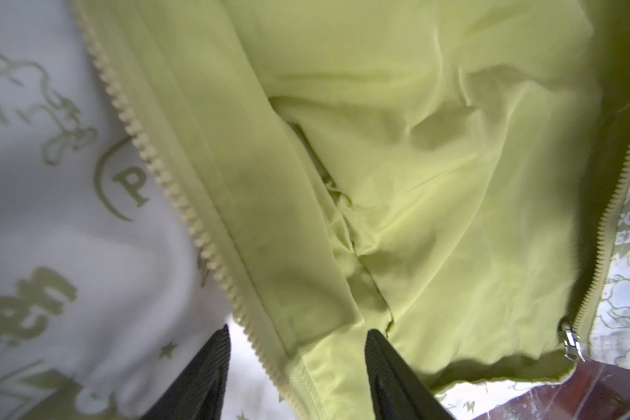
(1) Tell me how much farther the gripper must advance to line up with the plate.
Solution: The camera can't see the plate from here.
